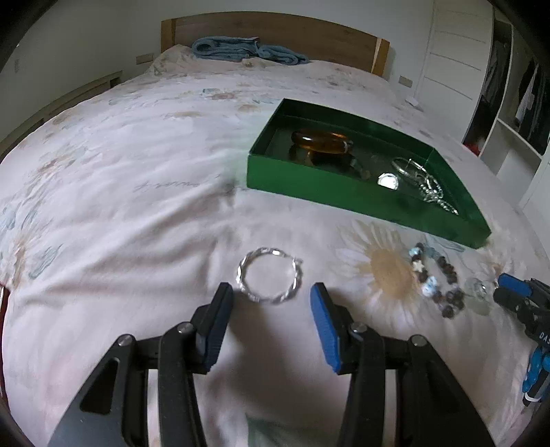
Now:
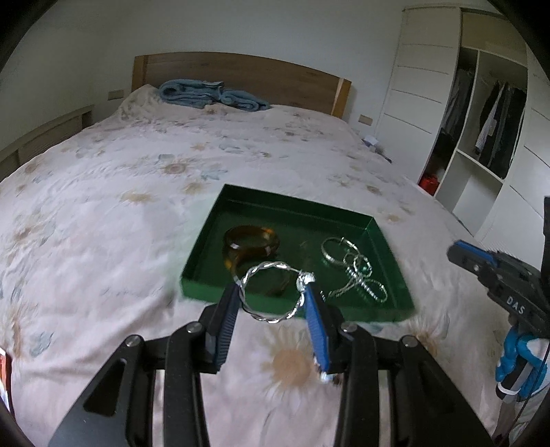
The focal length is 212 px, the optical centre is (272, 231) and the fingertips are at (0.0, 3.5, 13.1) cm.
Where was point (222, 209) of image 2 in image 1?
[279, 125]
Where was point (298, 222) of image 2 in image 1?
[363, 140]
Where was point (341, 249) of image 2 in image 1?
[409, 169]
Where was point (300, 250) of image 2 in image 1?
[371, 162]
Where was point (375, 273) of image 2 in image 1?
[446, 197]
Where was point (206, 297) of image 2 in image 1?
[280, 185]
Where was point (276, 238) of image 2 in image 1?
[350, 140]
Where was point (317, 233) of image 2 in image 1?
[381, 155]
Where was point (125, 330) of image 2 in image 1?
[162, 224]
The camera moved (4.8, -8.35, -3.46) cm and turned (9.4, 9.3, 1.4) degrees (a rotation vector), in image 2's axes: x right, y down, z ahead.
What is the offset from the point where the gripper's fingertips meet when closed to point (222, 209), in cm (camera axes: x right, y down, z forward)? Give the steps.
Match in image 1: (279, 125)
Lens distortion: too large to triangulate
Estimated depth ≈ 35.2 cm
Right of the camera ≈ -8.6 cm
Down from the camera ≈ -3.8 cm
From the fingertips = (right, down, depth) − fingertips = (-8.6, -3.8, 35.2) − (0.0, 3.5, 13.1) = (-8.6, -7.3, 22.1) cm
Would the fingertips close on that exact spot? no
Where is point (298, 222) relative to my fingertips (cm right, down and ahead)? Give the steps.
Match in image 1: (363, 140)
Lens distortion: too large to triangulate
Estimated depth ≈ 37.6 cm
Right of the camera = (x − centre x) × depth / focal length = (298 − 272) × 37.6 / 212 = 4.6 cm
Down from the camera = (y − centre y) × depth / focal length = (222 − 231) × 37.6 / 212 = -1.6 cm
From the fingertips = (right, down, depth) − fingertips = (4.6, -1.6, 37.6) − (0.0, 3.5, 13.1) = (4.6, -5.1, 24.5) cm
Would the fingertips close on that exact spot? no
